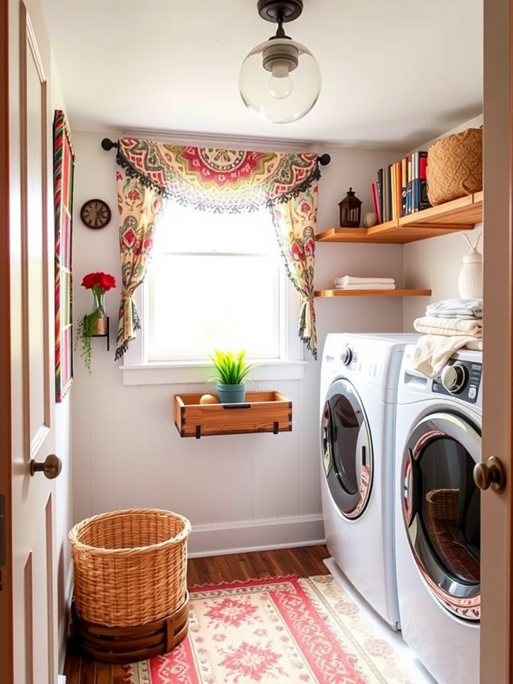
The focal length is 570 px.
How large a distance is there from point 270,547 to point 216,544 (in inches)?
12.0

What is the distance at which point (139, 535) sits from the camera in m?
2.61

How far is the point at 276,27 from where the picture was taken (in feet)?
6.13

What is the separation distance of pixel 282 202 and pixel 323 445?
50.8 inches

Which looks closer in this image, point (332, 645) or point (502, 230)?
point (502, 230)

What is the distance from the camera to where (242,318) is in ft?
10.5

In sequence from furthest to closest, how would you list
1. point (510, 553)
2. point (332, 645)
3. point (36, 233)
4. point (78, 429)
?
point (78, 429) → point (332, 645) → point (36, 233) → point (510, 553)

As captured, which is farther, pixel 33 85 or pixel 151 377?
pixel 151 377

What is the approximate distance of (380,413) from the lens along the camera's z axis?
2.25 metres

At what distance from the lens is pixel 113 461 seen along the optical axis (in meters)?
2.95

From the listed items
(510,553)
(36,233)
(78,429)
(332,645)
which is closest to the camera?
(510,553)

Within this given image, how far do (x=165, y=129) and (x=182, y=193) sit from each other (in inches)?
12.9

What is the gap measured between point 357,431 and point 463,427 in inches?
31.0

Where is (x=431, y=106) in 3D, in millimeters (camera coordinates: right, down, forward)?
(785, -1054, 2555)

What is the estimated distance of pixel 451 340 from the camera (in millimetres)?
1862

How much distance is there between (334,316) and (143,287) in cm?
108

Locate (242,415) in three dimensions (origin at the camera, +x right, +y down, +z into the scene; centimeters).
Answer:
(-7, 35, 276)

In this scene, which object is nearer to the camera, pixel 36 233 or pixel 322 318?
pixel 36 233

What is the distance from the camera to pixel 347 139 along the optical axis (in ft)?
9.93

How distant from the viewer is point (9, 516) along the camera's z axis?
2.90 ft

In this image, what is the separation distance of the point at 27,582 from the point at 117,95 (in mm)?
2029

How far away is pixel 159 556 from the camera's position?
2213 millimetres

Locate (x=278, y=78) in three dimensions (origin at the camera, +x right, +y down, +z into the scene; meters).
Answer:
(0.07, -0.81, 1.76)
